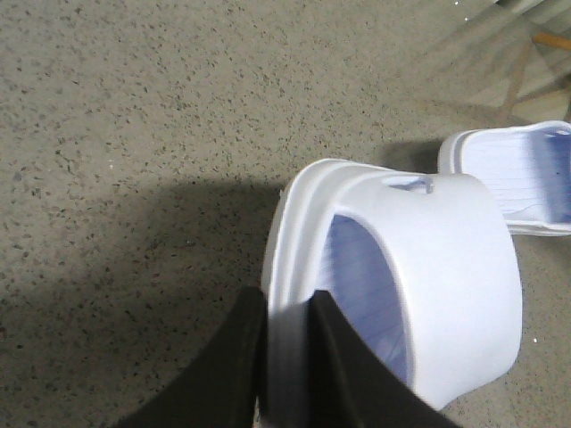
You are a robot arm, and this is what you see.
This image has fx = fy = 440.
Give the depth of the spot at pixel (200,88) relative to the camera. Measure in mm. The spot at pixel (200,88) sits about 272 mm away.
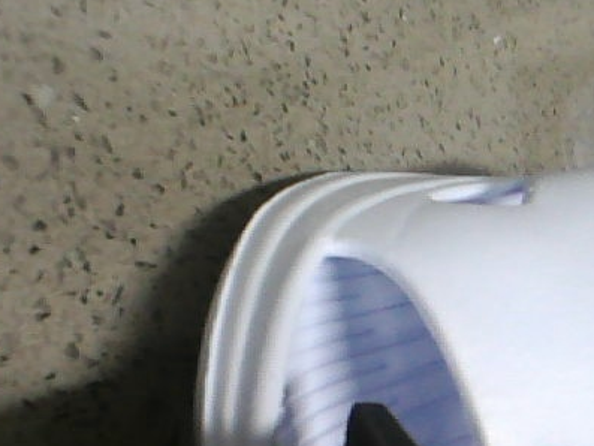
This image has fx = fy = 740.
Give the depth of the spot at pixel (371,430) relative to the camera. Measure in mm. The spot at pixel (371,430) sits about 104 mm away.
